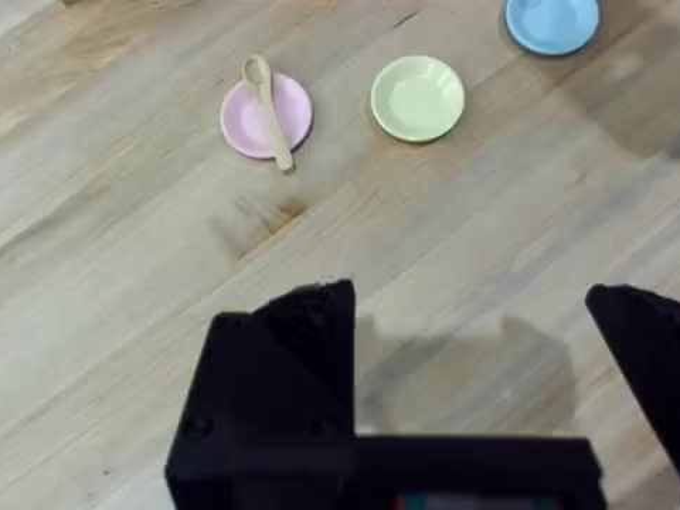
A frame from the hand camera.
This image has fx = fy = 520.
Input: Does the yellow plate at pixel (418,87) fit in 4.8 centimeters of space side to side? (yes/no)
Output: no
